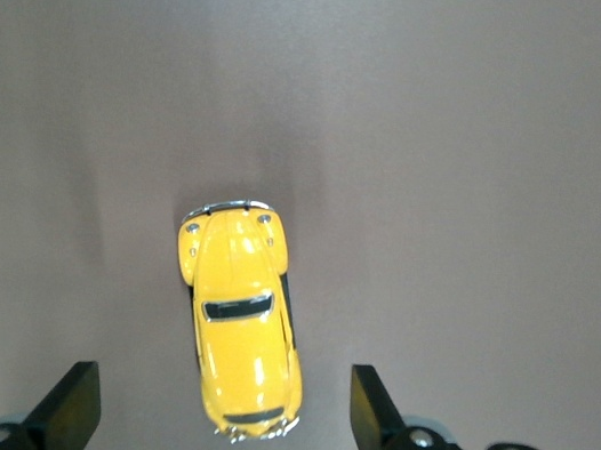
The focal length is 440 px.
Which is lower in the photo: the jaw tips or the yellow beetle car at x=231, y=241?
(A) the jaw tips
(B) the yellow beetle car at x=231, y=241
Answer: A
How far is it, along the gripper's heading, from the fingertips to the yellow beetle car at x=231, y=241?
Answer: 2.0cm
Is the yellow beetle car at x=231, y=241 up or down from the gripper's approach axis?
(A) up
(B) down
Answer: A
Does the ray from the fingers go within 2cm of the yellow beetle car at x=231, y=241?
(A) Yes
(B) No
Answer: B
